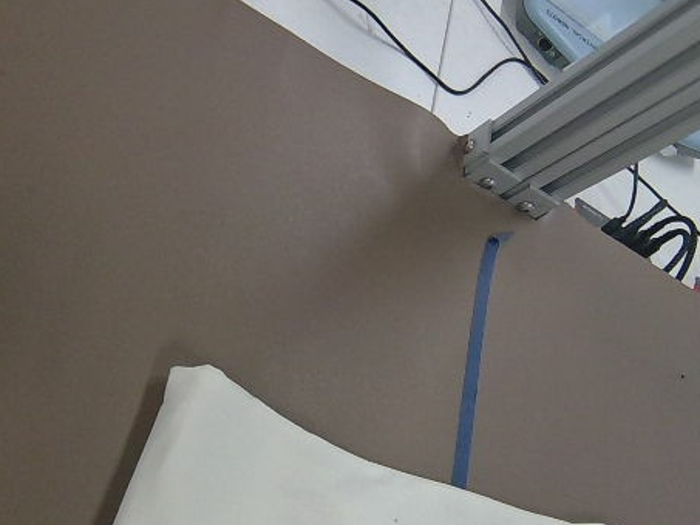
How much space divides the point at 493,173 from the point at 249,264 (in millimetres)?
173

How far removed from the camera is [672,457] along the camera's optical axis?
0.476 metres

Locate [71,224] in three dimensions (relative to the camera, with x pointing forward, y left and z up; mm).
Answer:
(305, 120, 16)

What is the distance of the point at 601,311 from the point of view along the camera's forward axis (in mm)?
486

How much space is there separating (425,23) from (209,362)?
0.448m

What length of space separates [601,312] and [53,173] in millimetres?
353

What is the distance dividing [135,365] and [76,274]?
4.6 cm

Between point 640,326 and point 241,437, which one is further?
point 640,326

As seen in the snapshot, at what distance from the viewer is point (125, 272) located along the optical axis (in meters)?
0.311

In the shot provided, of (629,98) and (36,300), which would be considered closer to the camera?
(36,300)

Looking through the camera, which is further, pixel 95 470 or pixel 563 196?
pixel 563 196

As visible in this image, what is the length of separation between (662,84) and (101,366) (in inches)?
11.59

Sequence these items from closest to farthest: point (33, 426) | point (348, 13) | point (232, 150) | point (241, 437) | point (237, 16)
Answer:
1. point (33, 426)
2. point (241, 437)
3. point (232, 150)
4. point (237, 16)
5. point (348, 13)

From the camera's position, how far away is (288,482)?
318 millimetres

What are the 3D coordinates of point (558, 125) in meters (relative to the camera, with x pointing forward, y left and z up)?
(0.403, -0.114, 0.075)

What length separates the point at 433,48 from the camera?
654 mm

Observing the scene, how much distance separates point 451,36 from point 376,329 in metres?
0.393

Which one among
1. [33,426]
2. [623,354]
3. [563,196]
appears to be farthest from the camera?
[623,354]

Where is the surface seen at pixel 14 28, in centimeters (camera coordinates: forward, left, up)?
(32.2, 15.1, 10.5)

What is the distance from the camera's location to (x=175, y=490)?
288 millimetres

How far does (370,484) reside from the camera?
1.118 ft

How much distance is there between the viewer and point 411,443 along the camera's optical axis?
36.4 cm

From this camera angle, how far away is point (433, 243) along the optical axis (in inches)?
16.59
